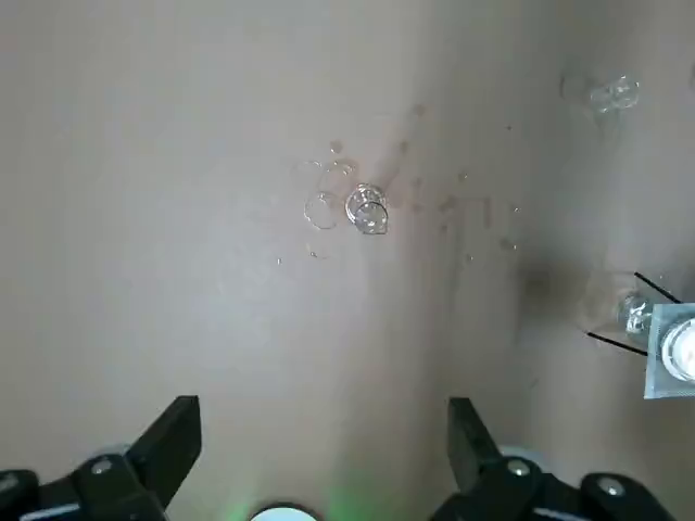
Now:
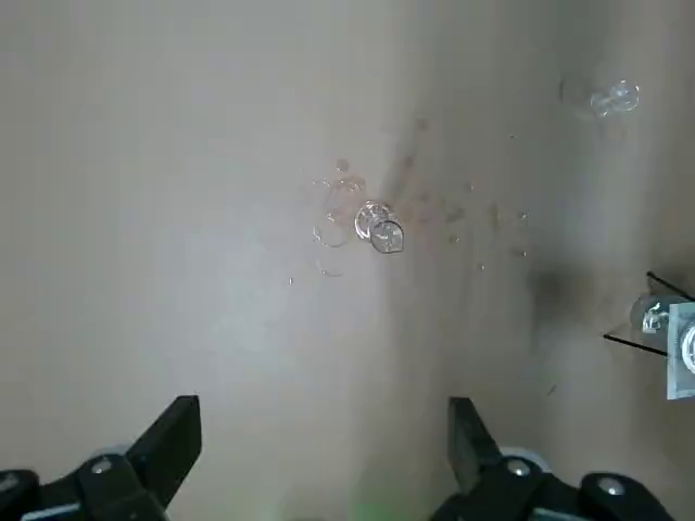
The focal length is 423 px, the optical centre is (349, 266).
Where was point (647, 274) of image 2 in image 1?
[635, 274]
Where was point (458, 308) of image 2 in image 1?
[445, 298]
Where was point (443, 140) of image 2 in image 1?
[439, 127]
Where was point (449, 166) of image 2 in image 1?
[443, 154]
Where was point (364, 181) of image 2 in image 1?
[357, 164]
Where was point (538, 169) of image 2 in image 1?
[532, 163]
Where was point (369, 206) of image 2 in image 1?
[361, 190]
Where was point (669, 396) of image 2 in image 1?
[646, 396]
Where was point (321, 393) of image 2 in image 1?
[304, 374]
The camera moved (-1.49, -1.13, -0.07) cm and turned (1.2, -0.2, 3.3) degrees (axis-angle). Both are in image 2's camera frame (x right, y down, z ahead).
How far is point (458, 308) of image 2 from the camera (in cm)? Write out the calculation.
Same point in image 1: (445, 298)
Lens distortion: small
With the camera's turn undone = (445, 298) rotated by (-1.2, 0.2, -3.3) degrees = (449, 301)
Parallax in x = 449 - 458 = -9 px, too small to triangulate
Estimated depth ~ 64.0 cm
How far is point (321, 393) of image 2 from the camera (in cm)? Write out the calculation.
Same point in image 1: (304, 374)
Lens distortion: small
With the camera's turn undone = (304, 374) rotated by (-1.2, 0.2, -3.3) degrees = (312, 386)
Parallax in x = 312 - 321 = -9 px, too small to triangulate
Estimated depth ~ 66.1 cm
